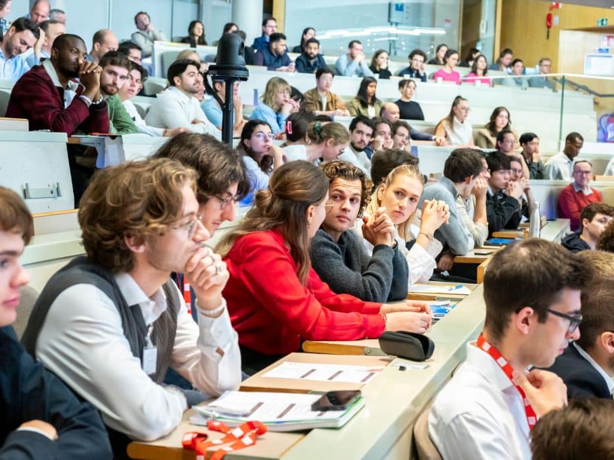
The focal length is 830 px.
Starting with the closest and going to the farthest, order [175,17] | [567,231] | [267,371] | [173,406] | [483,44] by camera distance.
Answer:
[173,406] < [267,371] < [567,231] < [175,17] < [483,44]

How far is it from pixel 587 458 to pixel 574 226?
22.0ft

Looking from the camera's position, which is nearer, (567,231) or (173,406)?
(173,406)

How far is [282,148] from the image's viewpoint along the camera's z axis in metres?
5.71

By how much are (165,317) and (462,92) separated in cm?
955

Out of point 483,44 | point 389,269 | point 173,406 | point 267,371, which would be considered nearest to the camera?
point 173,406

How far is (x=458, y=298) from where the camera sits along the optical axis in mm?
3360

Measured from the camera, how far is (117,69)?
501 centimetres

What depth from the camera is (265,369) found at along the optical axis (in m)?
2.21

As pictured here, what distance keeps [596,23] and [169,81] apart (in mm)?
11342

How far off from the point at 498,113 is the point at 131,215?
323 inches

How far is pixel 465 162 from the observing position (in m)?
5.52

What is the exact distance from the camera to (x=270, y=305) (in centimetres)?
261

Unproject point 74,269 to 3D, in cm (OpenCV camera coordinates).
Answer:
(-49, 8, 175)

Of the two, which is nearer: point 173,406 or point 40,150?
point 173,406

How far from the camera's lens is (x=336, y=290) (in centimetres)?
318

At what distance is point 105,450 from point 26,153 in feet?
7.28

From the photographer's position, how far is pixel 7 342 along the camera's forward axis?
1468 millimetres

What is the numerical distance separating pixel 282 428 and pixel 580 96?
8.68m

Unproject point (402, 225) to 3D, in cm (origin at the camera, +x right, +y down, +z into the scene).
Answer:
(49, -2, 426)

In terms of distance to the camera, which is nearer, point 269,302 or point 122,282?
point 122,282

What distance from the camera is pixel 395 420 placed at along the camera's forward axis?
5.60 feet

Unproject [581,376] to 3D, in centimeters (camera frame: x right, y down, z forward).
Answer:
(77, 41, 232)
